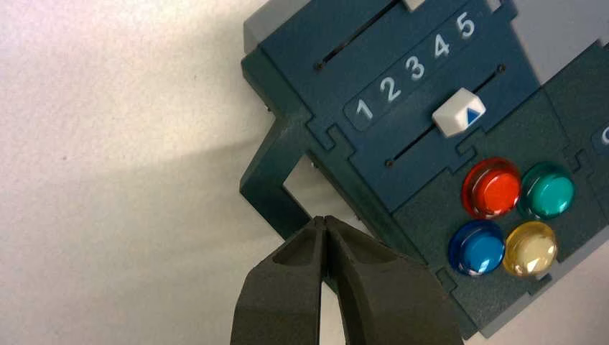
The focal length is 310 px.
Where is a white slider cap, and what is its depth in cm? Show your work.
Position in the image: (457, 113)
Edges: (440, 129), (477, 96)
Span in the image = √((477 - 440)² + (129 - 96)²) = 50 px
True span ≈ 2.1 cm
Depth = focal length × true span / span in the image = 310 × 2.1 / 50 = 13.0 cm
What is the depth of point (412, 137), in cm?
14.5
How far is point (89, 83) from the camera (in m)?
0.20
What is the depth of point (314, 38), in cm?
12.9
